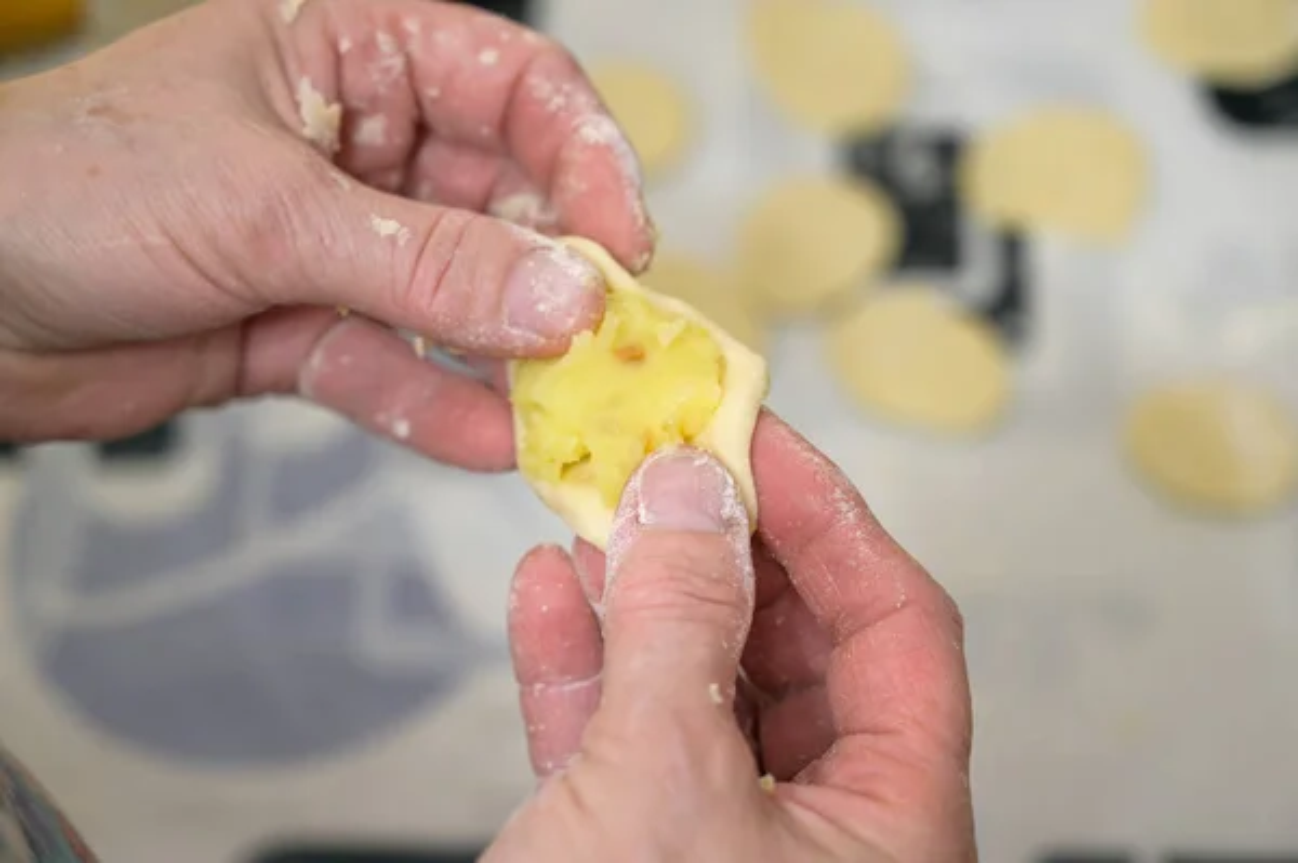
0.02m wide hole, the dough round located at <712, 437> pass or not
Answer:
No
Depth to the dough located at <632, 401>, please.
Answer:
0.330m
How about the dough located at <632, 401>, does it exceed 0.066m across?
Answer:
No
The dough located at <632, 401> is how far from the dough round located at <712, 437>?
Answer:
0.014m
